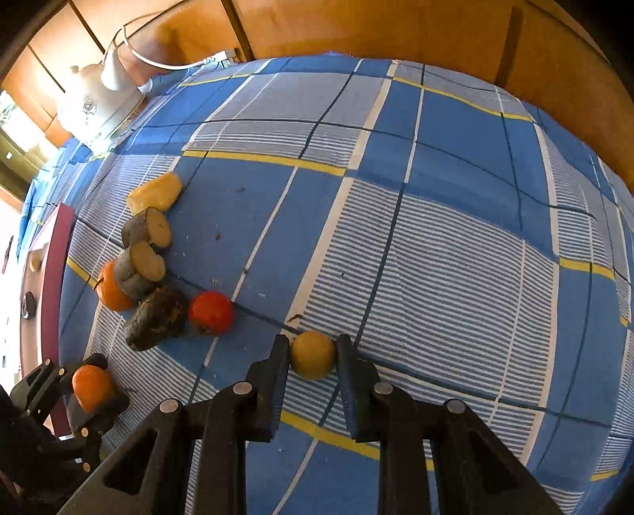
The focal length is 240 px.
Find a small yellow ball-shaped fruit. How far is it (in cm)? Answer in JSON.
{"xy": [313, 355], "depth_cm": 10.8}
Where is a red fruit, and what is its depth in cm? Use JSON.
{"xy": [210, 310], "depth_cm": 12.0}
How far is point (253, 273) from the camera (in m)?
0.146
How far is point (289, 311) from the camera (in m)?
0.135
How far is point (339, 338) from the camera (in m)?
0.115
